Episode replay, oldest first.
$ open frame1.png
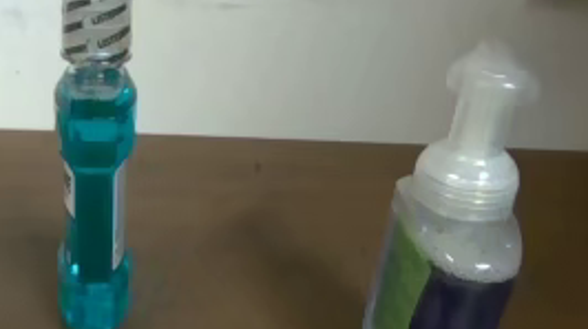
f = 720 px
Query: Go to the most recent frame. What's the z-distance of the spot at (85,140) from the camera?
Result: Looks like 0.317 m.
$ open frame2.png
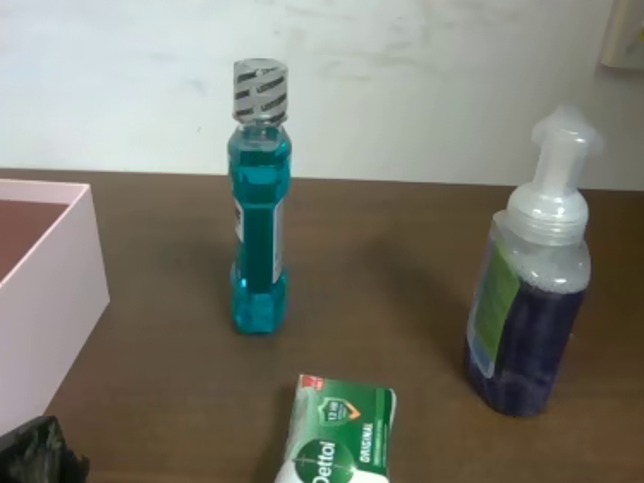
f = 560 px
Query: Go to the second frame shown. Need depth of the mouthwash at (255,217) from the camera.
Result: 0.340 m, roughly.
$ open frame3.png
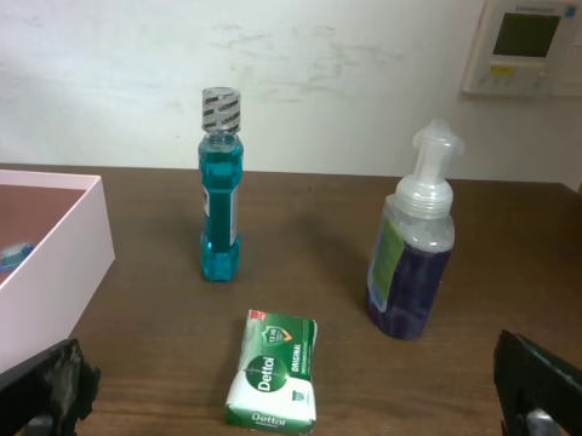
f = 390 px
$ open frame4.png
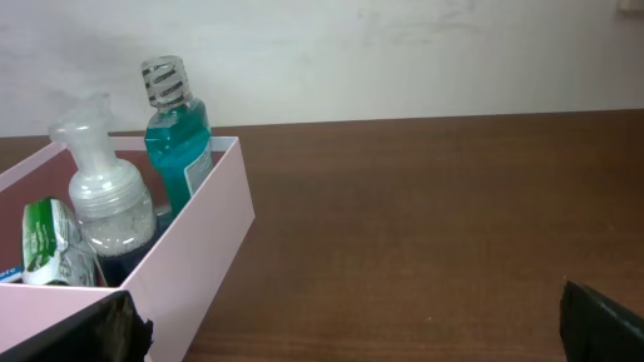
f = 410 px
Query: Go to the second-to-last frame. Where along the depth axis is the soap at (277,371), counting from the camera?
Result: It's about 0.259 m away.
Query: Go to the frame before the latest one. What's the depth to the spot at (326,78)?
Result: Maybe 0.567 m.
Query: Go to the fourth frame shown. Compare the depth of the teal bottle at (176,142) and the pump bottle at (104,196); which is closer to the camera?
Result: The pump bottle is closer to the camera.
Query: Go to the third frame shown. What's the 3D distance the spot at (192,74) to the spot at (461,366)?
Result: About 0.479 m.
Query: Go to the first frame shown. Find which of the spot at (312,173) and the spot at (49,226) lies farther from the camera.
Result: the spot at (312,173)
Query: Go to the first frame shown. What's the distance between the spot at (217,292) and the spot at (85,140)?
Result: Estimated: 0.147 m.
